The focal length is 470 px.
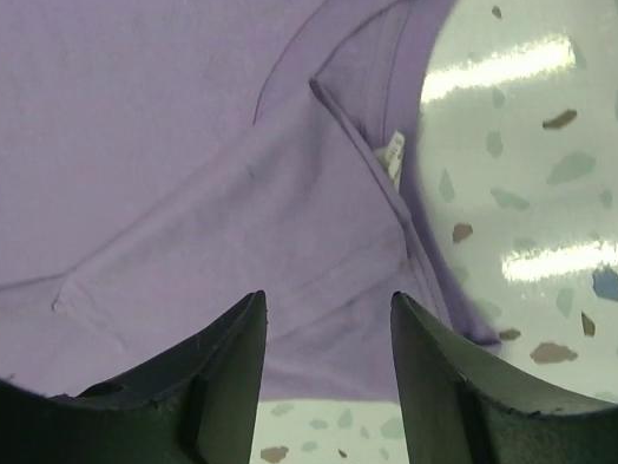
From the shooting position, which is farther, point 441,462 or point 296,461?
point 296,461

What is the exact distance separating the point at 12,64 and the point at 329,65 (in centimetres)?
18.7

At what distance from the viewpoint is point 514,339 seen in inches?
8.90

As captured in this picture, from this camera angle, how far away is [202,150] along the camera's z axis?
25.2 centimetres

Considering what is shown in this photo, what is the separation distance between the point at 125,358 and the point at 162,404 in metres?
0.27

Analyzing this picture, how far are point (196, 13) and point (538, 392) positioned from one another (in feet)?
0.76

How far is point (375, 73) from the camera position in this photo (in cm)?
21.7

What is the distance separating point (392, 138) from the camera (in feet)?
0.72

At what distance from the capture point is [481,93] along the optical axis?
0.673 ft

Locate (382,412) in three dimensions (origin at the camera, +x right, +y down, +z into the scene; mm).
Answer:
(42, 103, 258)

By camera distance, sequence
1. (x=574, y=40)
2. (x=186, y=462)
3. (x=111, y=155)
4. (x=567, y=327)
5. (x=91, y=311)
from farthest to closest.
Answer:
1. (x=91, y=311)
2. (x=111, y=155)
3. (x=567, y=327)
4. (x=574, y=40)
5. (x=186, y=462)

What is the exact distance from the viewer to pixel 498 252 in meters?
0.22

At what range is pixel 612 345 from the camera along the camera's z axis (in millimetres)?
213

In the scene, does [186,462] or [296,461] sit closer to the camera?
[186,462]

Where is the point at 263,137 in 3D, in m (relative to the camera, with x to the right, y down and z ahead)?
(-0.023, -0.048, 0.240)

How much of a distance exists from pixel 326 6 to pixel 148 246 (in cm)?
16.3

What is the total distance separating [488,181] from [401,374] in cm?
12.6

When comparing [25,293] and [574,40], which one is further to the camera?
[25,293]

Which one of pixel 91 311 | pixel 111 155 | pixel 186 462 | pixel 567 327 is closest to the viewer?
pixel 186 462

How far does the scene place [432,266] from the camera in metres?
0.23

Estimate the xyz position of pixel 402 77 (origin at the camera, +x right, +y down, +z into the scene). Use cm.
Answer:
(4.3, -7.1, 21.3)

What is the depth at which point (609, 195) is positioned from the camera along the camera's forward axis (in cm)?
19.9

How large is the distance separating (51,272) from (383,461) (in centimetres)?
23.9
